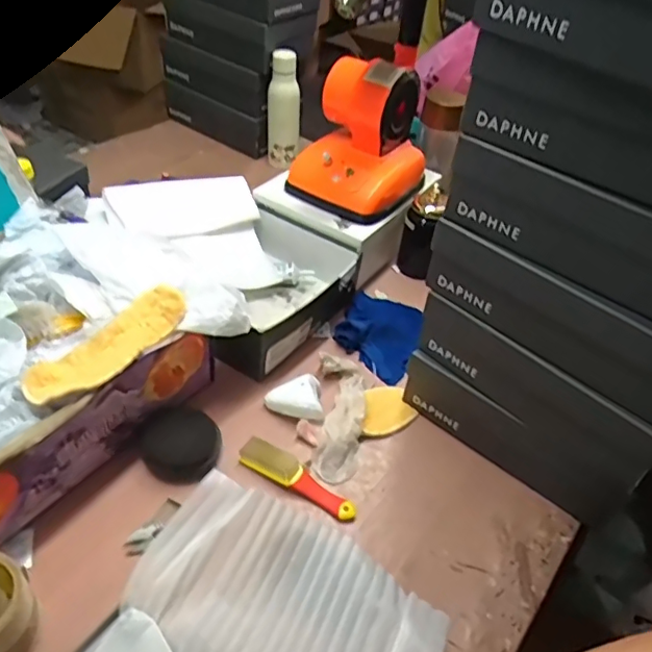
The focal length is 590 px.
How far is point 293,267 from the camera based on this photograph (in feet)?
3.151

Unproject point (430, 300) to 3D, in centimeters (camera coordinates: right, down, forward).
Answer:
(12.7, -3.1, 71.6)

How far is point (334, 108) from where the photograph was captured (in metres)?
0.960

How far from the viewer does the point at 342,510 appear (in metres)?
0.693

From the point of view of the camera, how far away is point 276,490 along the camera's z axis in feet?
2.349

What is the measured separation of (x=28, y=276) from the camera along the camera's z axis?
703 millimetres

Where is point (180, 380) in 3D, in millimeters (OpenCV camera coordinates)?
(-183, 69, 744)

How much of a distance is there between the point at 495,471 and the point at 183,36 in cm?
104.1

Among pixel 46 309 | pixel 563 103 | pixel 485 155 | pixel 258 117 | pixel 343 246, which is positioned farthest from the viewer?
pixel 258 117

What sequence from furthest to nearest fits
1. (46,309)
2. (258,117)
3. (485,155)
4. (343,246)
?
(258,117) > (343,246) > (46,309) > (485,155)

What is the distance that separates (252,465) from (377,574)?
0.244 m

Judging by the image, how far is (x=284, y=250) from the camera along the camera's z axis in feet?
3.299

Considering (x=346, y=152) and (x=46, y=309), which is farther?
(x=346, y=152)

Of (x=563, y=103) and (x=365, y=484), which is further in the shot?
(x=365, y=484)

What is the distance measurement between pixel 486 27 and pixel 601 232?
0.668 ft

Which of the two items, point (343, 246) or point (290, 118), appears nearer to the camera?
point (343, 246)

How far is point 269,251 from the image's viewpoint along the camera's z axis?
1020 millimetres

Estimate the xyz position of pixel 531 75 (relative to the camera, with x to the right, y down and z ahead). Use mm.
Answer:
(177, -215, 509)

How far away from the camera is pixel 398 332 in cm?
89.2

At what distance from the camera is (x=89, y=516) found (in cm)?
67.9

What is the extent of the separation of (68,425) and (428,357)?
0.429m

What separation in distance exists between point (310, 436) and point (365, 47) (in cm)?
236.4

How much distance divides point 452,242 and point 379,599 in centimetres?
36.7
